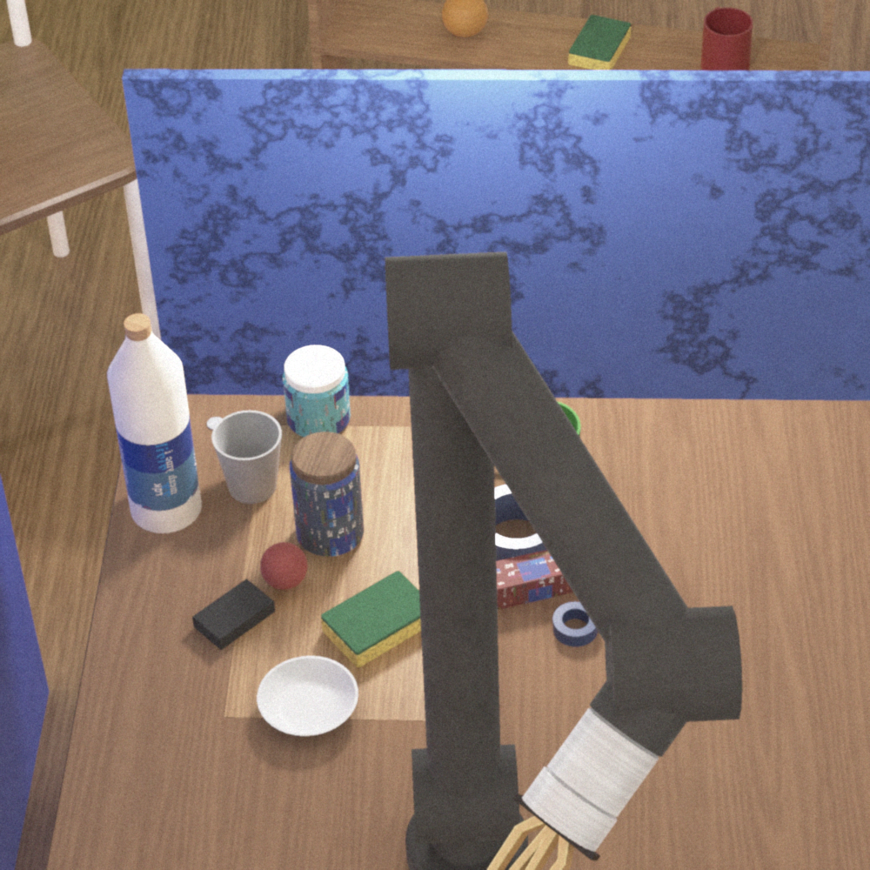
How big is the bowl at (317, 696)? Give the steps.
True span: about 11.4 cm
Edge pixels: (257, 696), (358, 696)
Span in the image = 358 - 257 = 101 px
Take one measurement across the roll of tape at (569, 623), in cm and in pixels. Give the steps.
True span: about 5.5 cm
Edge pixels: (559, 606), (583, 645)
Span in the image = sqrt((583 - 559)^2 + (645 - 606)^2) = 46 px
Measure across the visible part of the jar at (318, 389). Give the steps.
True span: about 7.8 cm
Edge pixels: (285, 393), (347, 387)
Span in the image = sqrt((347 - 285)^2 + (393 - 387)^2) = 62 px
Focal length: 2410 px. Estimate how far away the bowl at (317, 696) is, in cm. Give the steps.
Distance = focal length * true span / span in the image = 2410 * 11.4 / 101 = 272.0 cm
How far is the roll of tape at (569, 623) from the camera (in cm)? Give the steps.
Distance = focal length * true span / span in the image = 2410 * 5.5 / 46 = 288.2 cm
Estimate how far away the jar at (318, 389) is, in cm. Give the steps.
Distance = focal length * true span / span in the image = 2410 * 7.8 / 62 = 303.2 cm
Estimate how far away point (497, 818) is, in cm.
249.4
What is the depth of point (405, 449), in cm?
305.2
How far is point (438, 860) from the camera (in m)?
2.572
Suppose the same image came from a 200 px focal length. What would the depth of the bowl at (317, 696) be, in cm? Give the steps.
Distance = focal length * true span / span in the image = 200 * 11.4 / 101 = 22.6 cm
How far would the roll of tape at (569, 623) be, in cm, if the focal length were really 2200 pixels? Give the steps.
Distance = focal length * true span / span in the image = 2200 * 5.5 / 46 = 263.0 cm
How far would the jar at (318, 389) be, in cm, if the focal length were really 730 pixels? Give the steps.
Distance = focal length * true span / span in the image = 730 * 7.8 / 62 = 91.8 cm
